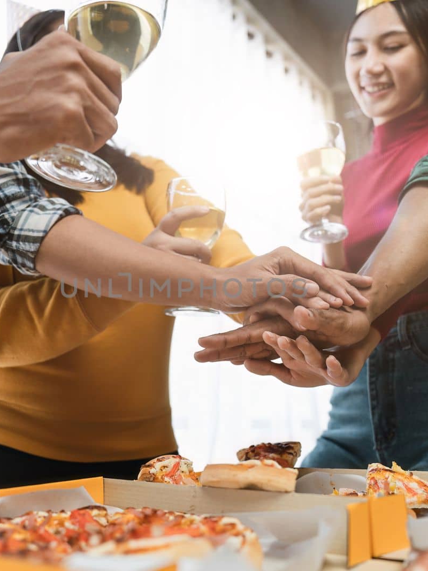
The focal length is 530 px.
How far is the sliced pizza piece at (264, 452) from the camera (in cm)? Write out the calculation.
Edge pixels: (236, 454), (300, 454)
Real size ≈ 7.0 cm
Apparent size = 300 - 236 = 64 px
Depth = focal length · real size / apparent size = 530 · 7.0 / 64 = 58.0 cm
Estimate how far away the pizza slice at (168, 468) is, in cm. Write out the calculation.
Edge pixels: (139, 470), (200, 474)
Real size ≈ 6.8 cm
Apparent size = √((200 - 139)² + (474 - 470)²) = 61 px
Depth = focal length · real size / apparent size = 530 · 6.8 / 61 = 59.1 cm
